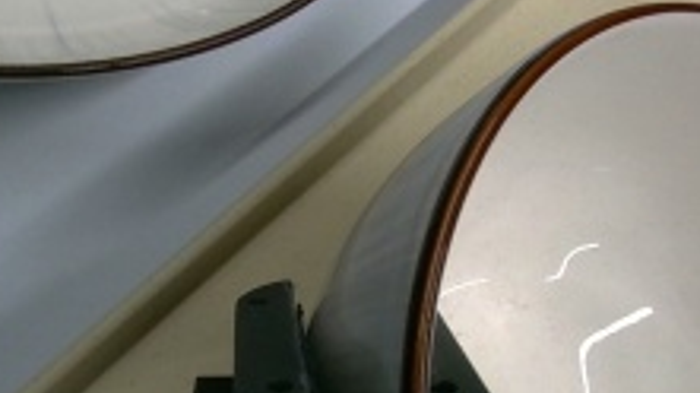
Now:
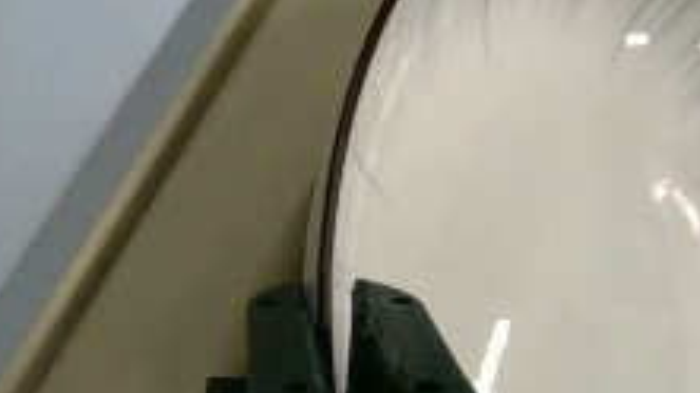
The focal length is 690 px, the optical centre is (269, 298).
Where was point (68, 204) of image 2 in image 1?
out of view
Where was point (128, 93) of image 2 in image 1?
out of view
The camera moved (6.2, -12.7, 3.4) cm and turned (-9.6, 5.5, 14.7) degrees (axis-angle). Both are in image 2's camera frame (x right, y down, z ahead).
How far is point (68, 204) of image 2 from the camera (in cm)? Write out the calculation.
Same point in image 1: out of view, so can't triangulate
Depth ≈ 13.5 cm
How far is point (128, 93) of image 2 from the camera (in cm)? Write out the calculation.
Same point in image 1: out of view, so can't triangulate
Depth ≈ 14.1 cm
